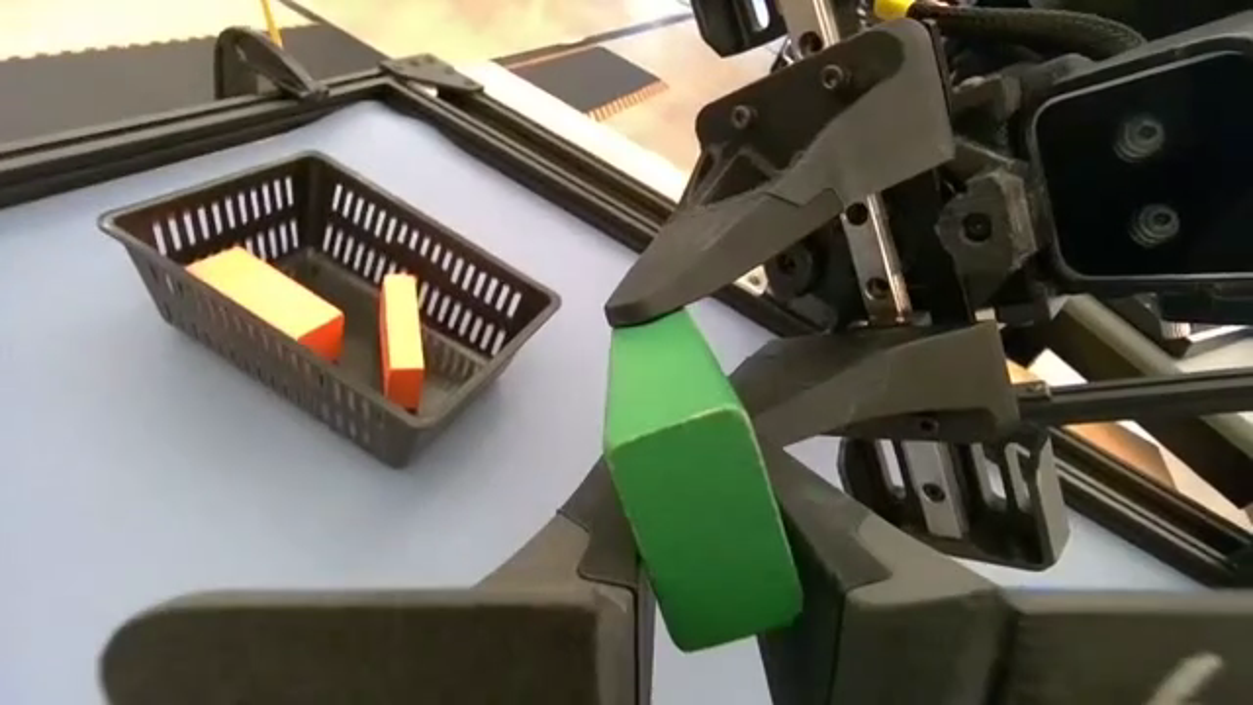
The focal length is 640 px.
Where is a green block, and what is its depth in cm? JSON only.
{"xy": [686, 461], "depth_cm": 6.4}
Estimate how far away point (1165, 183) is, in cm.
13.6
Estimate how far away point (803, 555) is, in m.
0.067
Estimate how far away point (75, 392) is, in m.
0.244
